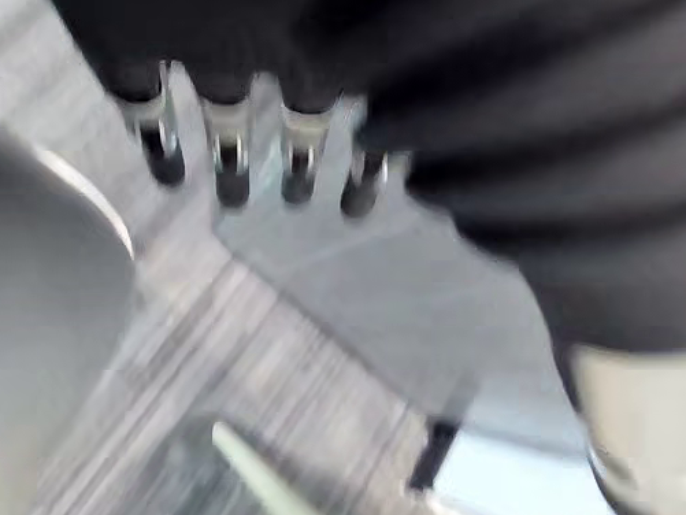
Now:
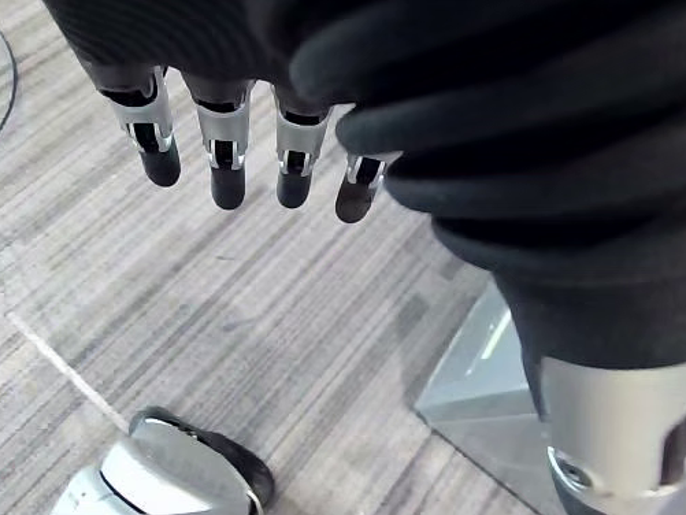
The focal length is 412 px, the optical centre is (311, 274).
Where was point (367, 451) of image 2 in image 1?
[173, 274]
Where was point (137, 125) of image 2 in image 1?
on the gripper
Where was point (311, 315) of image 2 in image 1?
[120, 153]
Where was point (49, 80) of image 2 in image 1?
out of view
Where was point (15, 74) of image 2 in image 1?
out of view
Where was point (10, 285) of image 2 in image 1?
out of view
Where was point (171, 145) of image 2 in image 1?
on the gripper
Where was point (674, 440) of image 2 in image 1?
on the gripper
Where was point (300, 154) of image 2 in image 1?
on the gripper
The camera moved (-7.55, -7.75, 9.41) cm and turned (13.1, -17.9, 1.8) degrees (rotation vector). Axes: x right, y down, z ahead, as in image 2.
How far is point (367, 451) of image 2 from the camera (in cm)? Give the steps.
Match in image 1: (173, 274)
Lens distortion: small
With the camera's turn undone = (173, 274) rotated by (-13.1, 17.9, -1.8) degrees = (307, 370)
Parallax in y = 370 - 451 = -81 px
Pixels from centre = 370 - 274 = 96 px
Depth = (focal length · move down - pixels from centre · move ahead) / parallax = (412 · (-7.75) - 96 · 9.41) / (-81) = (-3193 - 903.36) / (-81) = -4096.36 / (-81) = 50.6 cm
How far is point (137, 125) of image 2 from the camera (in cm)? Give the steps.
Match in image 1: it moves with the camera, so can't triangulate
Estimated depth ≈ 13.4 cm
